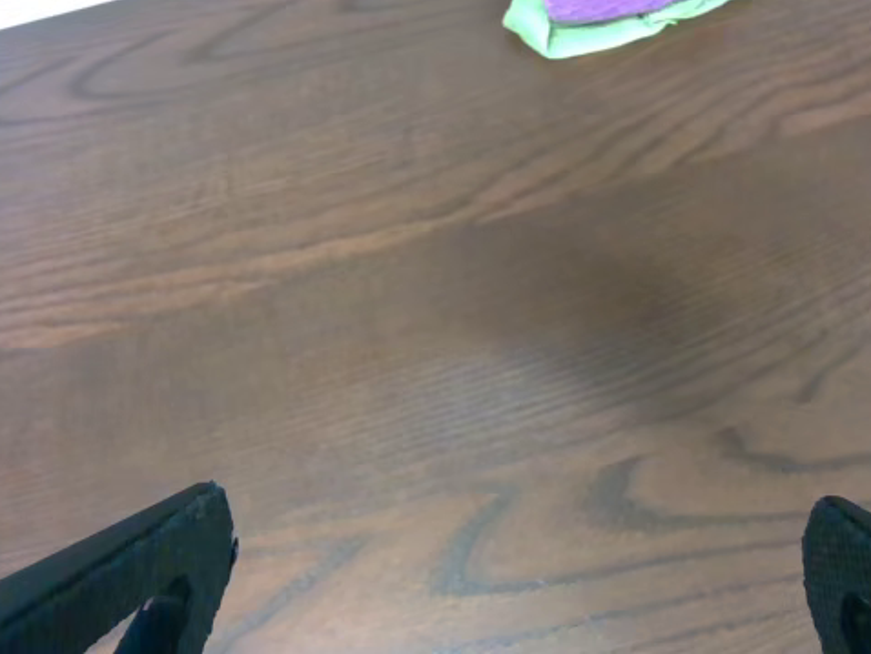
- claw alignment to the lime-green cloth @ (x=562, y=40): 1 inch to the right, then 3 inches up.
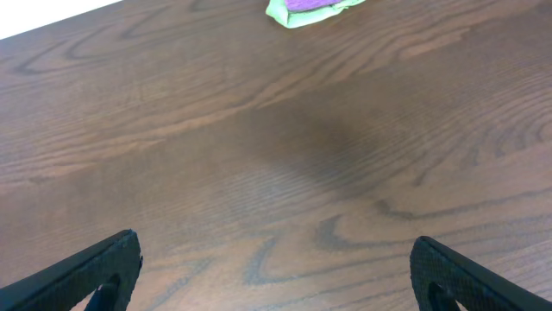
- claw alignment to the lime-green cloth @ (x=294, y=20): 1 inch to the right, then 3 inches up.
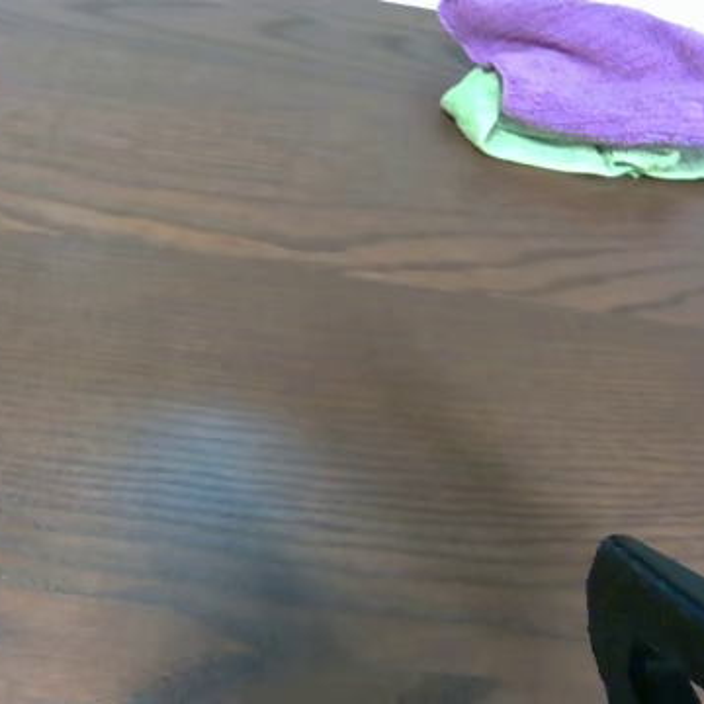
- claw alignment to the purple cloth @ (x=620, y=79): 9 inches to the right, then 2 inches up.
